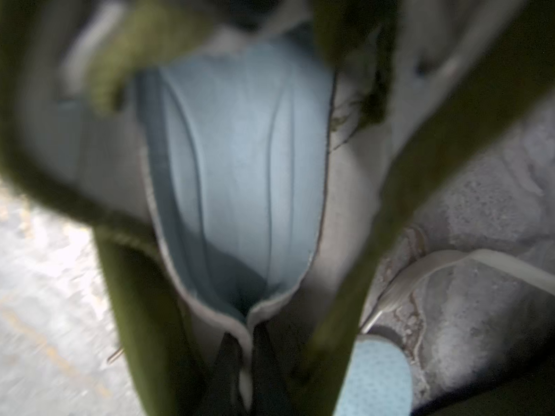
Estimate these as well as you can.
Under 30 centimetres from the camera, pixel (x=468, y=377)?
yes
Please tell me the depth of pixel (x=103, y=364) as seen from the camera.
Pixel (x=103, y=364) sits about 10.9 centimetres away.
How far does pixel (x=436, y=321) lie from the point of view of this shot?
The camera is 15.5 centimetres from pixel (x=436, y=321).
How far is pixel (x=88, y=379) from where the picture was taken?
10.8 centimetres, roughly.
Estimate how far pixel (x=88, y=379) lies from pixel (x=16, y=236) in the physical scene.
Straight line: 7.5 centimetres.
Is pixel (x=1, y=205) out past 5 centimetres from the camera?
yes
